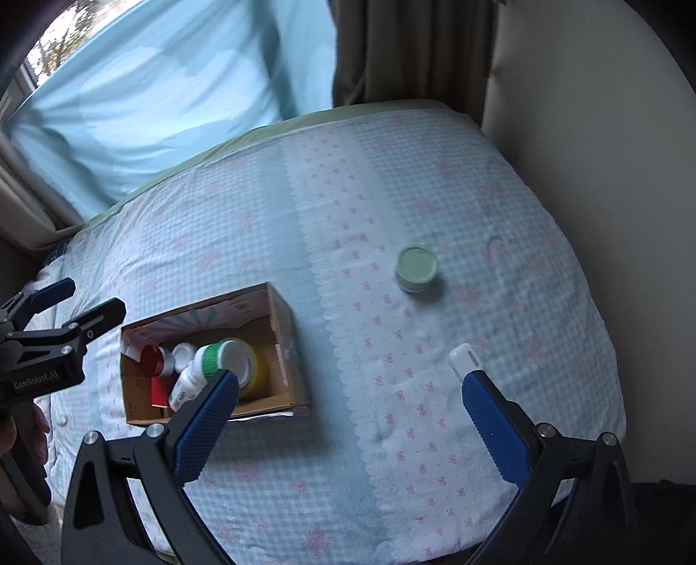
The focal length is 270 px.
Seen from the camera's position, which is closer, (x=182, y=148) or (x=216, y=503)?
(x=216, y=503)

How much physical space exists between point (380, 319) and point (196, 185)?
56.9 cm

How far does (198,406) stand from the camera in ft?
0.262

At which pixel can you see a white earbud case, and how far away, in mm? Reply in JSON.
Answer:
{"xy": [464, 357], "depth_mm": 366}

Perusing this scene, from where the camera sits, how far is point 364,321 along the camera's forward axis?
418mm

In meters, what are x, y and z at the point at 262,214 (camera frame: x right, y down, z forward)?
(-0.174, -0.171, 0.508)

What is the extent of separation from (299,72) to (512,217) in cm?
81.2

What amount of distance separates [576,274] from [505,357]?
262 mm

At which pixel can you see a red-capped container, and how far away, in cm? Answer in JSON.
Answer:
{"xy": [152, 361], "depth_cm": 33.3}

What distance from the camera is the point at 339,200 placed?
0.500 metres

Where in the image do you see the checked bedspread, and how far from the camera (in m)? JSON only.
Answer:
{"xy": [348, 209], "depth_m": 0.490}

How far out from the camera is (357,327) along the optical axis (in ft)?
1.367

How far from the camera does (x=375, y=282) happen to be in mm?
439

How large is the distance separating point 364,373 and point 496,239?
1.120 ft

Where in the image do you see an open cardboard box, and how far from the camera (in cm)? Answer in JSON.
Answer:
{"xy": [287, 343], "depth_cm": 34.9}

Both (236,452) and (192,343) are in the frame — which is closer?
(236,452)

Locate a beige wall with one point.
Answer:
[587, 109]

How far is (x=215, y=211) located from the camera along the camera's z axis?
1.735 feet

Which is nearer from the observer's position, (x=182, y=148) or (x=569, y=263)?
(x=569, y=263)

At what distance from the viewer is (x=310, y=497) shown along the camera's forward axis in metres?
0.320

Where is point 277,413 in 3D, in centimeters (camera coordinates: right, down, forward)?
(-8.4, 13.9, 28.9)

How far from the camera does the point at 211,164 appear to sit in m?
0.589

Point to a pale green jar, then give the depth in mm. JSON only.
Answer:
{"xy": [416, 268], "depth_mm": 399}
